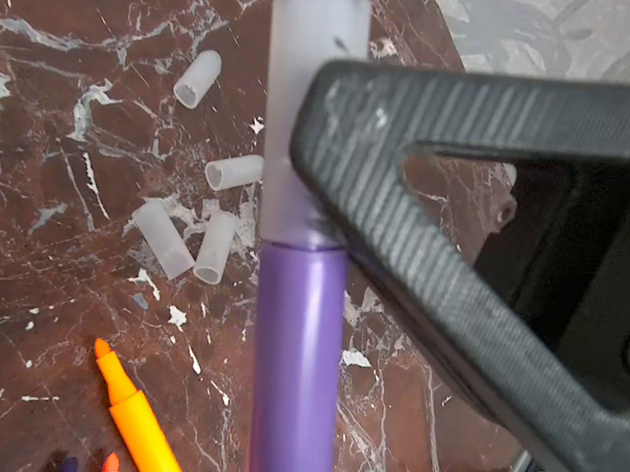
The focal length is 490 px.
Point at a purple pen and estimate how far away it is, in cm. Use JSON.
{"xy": [320, 14], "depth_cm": 6.9}
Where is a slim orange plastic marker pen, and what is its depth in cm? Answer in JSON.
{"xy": [133, 414], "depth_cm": 20.3}
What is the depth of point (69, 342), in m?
0.20
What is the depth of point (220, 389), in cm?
24.8
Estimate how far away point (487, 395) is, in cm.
8.0
